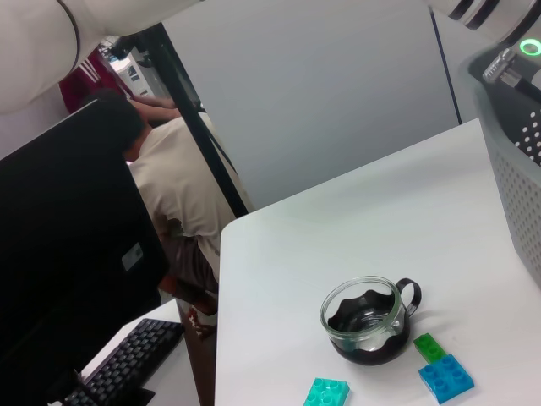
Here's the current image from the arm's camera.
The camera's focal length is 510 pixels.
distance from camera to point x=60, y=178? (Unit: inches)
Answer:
Estimated at 30.2in.
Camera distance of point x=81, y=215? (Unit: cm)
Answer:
Close to 80.5cm.
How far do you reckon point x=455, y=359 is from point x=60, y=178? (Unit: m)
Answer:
They're about 0.607m apart.
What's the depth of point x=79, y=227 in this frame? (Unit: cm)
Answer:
I'd say 80.3cm.
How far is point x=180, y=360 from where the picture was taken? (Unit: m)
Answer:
It's about 0.886m away.
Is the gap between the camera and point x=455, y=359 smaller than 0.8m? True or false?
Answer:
True.
